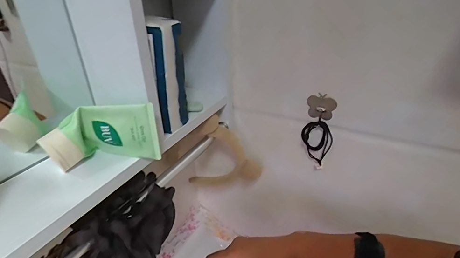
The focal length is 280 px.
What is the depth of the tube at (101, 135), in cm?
31.4
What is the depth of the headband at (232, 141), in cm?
52.3
